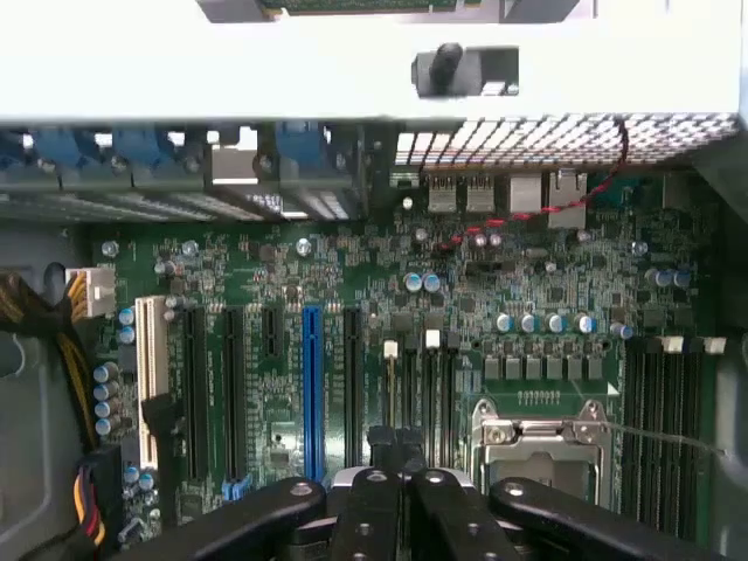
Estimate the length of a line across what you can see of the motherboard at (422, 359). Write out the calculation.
Real span ≈ 31.5 cm
Opposite edges: (100, 363), (708, 356)
Span in pixels = √((708 − 100)² + (363 − 356)²) = 608 px
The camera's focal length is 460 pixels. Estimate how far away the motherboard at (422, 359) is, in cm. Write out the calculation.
Distance from the camera = focal length × real span ÷ span in pixels = 460 × 31.5 ÷ 608 = 23.8 cm
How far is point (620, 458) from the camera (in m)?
0.24
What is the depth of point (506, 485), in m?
0.10
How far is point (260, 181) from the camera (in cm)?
12.7
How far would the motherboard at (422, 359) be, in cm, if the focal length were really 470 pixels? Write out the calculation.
Distance from the camera = focal length × real span ÷ span in pixels = 470 × 31.5 ÷ 608 = 24.4 cm
